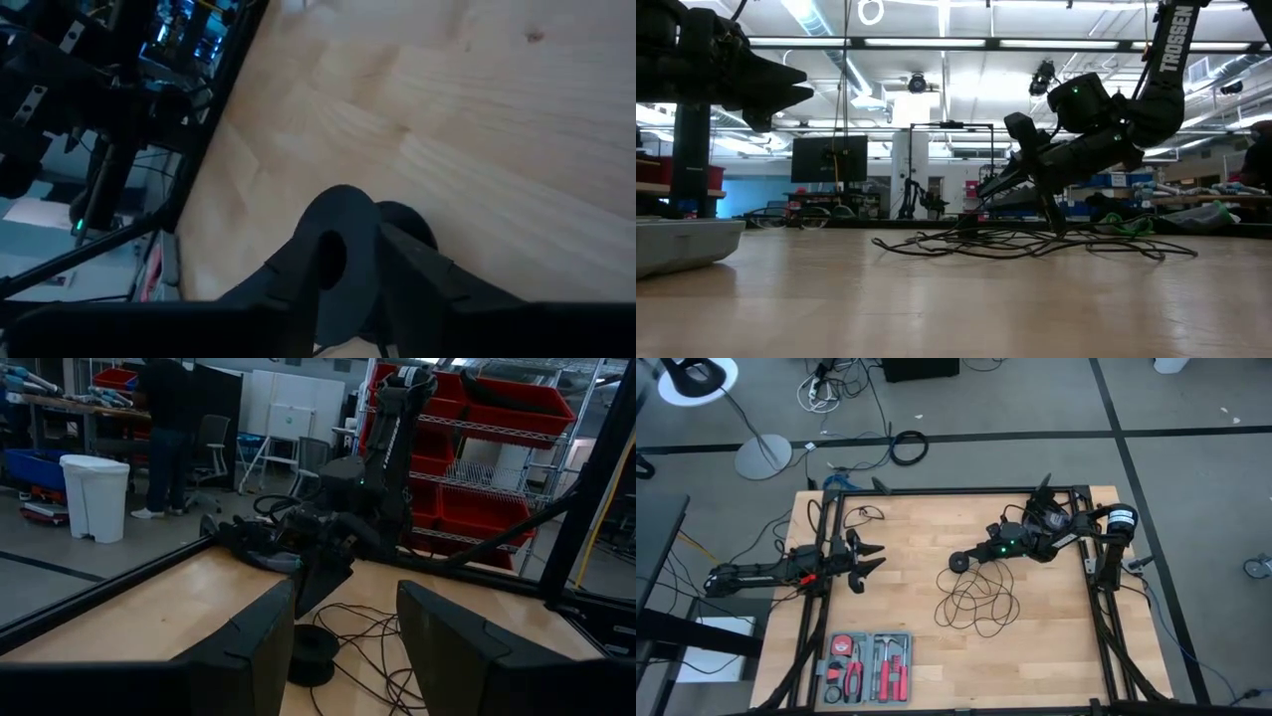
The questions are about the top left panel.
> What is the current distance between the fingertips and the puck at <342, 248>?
0.3 inches
